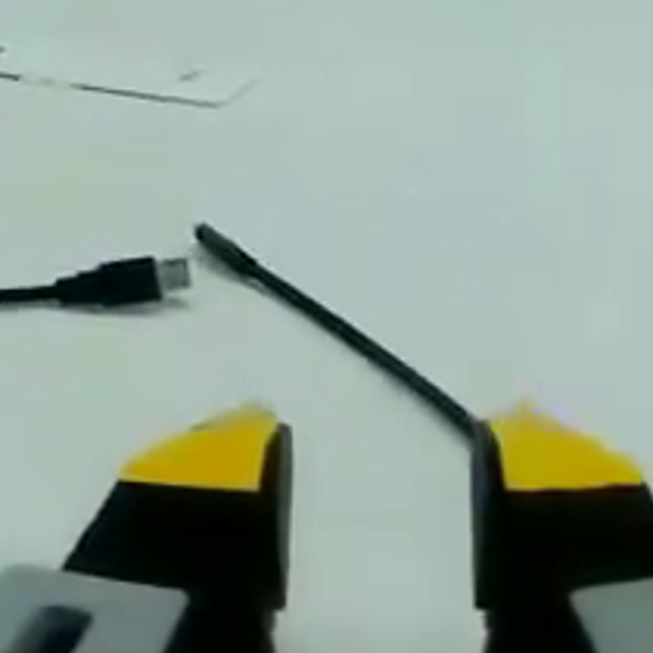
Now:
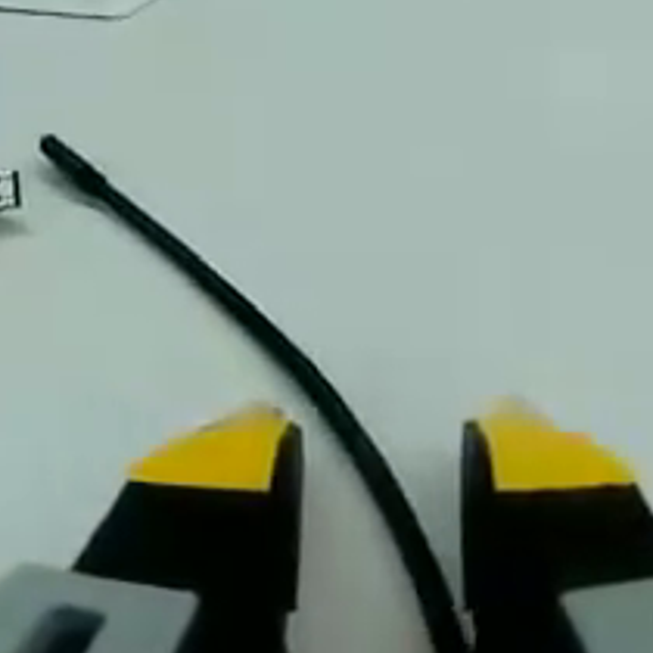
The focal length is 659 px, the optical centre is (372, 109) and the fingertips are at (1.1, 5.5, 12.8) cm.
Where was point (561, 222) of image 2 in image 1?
[618, 290]
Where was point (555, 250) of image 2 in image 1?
[614, 313]
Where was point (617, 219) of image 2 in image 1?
out of view
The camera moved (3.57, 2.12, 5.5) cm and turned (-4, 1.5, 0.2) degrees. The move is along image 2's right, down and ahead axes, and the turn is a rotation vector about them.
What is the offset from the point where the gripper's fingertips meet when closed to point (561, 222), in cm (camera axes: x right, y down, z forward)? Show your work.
Same point in image 1: (618, 290)
Lens distortion: too large to triangulate
Estimated depth ≈ 20.2 cm
Right of the camera ≈ 6.0 cm
Down from the camera ≈ 3.6 cm
Offset = (right, down, depth) - fingertips = (6.0, 3.6, 20.2) - (1.1, 5.5, 12.8) = (4.9, -1.9, 7.4) cm
Between the fingers? no
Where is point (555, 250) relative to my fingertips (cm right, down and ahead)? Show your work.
Same point in image 1: (614, 313)
Lens distortion: too large to triangulate
Estimated depth ≈ 18.9 cm
Right of the camera ≈ 5.5 cm
Down from the camera ≈ 4.2 cm
Offset = (right, down, depth) - fingertips = (5.5, 4.2, 18.9) - (1.1, 5.5, 12.8) = (4.4, -1.3, 6.1) cm
Between the fingers? no
